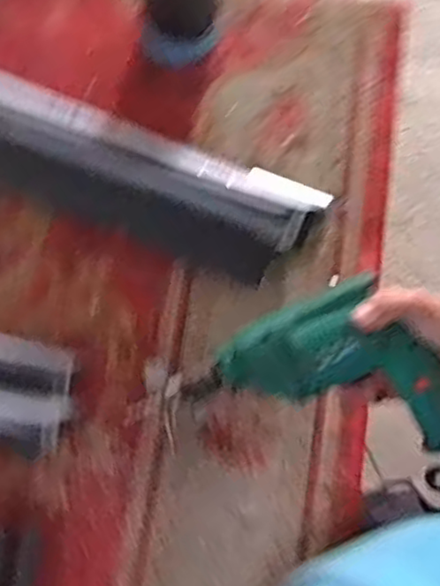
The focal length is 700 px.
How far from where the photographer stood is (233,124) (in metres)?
0.782

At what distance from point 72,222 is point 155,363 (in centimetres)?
18.5

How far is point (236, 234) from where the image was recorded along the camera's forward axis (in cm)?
75.9

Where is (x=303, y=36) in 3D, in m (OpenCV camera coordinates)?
(0.100, -0.309, 0.835)

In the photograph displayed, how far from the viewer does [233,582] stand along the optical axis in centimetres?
69.3

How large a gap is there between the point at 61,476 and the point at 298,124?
0.465 meters

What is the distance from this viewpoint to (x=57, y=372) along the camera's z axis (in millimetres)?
705

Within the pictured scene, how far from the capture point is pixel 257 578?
69.1 centimetres

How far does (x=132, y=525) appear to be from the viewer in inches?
27.90

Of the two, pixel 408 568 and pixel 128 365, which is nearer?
pixel 408 568

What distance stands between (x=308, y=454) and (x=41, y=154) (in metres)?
0.434

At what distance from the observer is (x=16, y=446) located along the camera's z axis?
71.3 centimetres

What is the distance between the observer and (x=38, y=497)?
2.326ft

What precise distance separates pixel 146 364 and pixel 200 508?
6.15 inches

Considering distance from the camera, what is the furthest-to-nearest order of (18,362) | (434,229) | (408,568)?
(434,229), (18,362), (408,568)

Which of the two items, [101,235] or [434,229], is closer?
[101,235]

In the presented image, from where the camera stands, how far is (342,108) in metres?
0.813

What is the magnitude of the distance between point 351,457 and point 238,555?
14.7 cm

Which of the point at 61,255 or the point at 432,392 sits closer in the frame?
the point at 432,392

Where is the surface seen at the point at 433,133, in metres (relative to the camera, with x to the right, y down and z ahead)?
(0.497, -0.373, 1.650)

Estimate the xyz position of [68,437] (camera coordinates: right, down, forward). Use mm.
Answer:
(-157, 149, 721)

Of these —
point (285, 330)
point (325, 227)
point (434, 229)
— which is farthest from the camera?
point (434, 229)

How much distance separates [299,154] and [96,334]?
305mm
